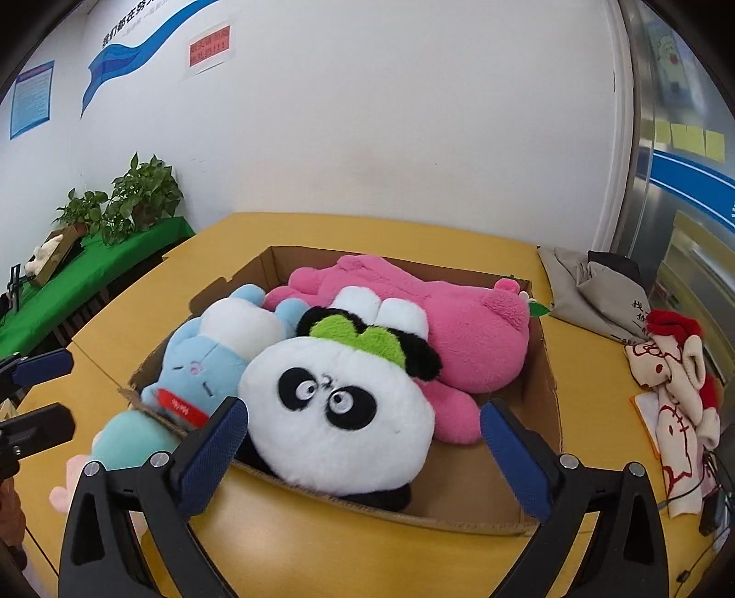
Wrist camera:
The spot at 495,102 lies at roughly 54.1 cm from the camera.
The estimated depth of the spot at 427,236 from the camera is 74.6 cm.
In this photo, of the spot at 554,157 and the spot at 168,421, the one closer to the camera is the spot at 168,421.
